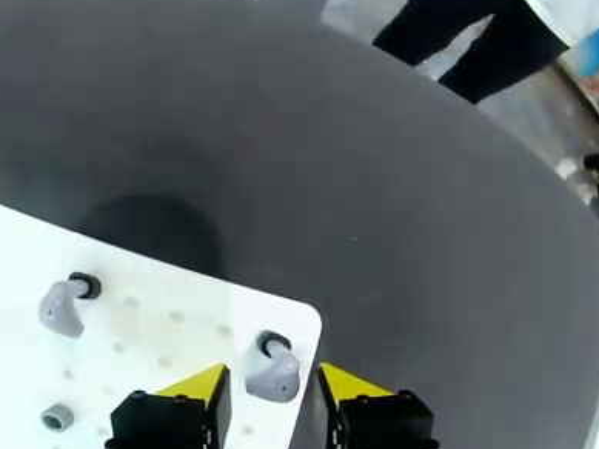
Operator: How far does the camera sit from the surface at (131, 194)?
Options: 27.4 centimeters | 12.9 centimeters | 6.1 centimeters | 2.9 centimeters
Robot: 12.9 centimeters
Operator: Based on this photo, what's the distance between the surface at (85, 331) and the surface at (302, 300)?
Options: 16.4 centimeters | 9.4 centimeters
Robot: 9.4 centimeters
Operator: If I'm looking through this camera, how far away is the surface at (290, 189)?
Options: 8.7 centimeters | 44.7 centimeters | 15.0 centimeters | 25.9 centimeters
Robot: 15.0 centimeters
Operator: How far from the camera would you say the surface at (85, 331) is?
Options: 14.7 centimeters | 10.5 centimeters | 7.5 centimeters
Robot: 10.5 centimeters
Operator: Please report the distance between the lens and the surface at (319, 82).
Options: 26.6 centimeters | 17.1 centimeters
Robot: 17.1 centimeters
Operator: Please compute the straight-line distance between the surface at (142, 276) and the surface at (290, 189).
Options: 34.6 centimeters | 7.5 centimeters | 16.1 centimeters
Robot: 7.5 centimeters
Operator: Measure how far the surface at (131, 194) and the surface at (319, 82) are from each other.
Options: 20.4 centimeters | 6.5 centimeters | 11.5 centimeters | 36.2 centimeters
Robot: 11.5 centimeters
